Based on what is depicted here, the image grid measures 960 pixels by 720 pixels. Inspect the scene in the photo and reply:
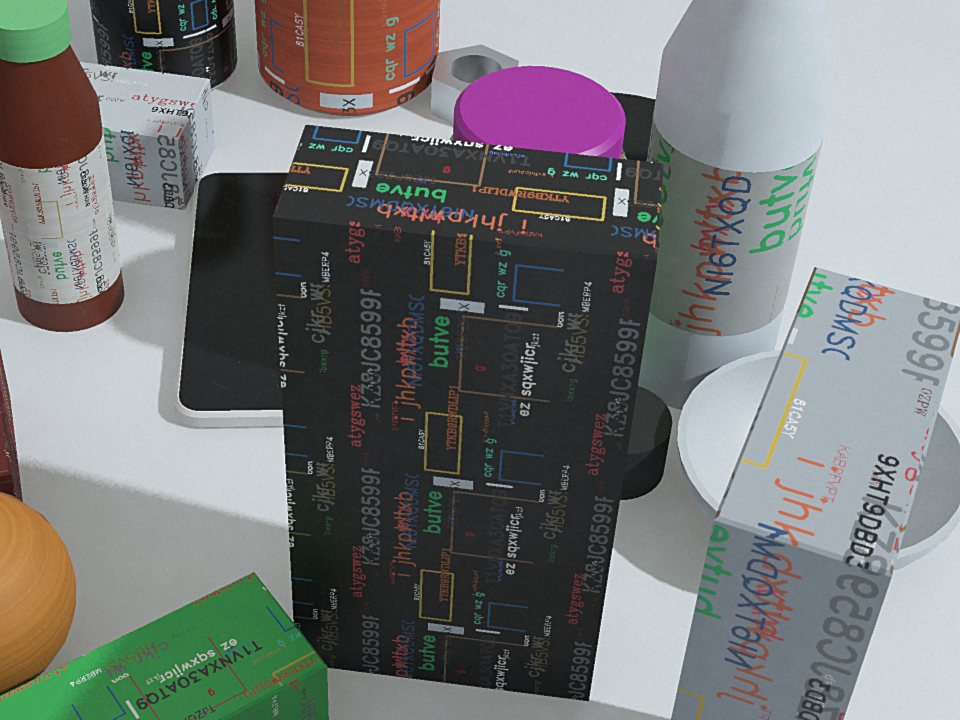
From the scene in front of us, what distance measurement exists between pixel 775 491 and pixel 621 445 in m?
0.112

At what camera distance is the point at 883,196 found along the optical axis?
2.428 ft

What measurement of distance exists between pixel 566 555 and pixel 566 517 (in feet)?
0.055

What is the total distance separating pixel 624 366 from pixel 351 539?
0.363 ft

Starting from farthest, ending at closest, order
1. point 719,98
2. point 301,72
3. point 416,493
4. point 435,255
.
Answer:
point 301,72 > point 719,98 > point 416,493 > point 435,255

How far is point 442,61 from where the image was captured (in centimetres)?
76.8

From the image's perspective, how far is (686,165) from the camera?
56.1 centimetres

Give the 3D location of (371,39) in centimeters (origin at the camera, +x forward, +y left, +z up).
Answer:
(73.4, 4.9, 14.4)

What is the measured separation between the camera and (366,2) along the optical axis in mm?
721

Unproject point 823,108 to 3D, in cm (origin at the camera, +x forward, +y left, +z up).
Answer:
(55.0, -11.6, 8.5)

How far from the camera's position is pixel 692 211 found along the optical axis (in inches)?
22.46

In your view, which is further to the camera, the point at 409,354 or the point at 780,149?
the point at 780,149

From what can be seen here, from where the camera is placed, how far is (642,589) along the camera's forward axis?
56.6 cm

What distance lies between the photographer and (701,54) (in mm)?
539

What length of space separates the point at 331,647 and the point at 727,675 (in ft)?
0.640

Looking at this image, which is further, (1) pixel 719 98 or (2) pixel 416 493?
(1) pixel 719 98

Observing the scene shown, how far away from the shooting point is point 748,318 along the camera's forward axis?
601 mm
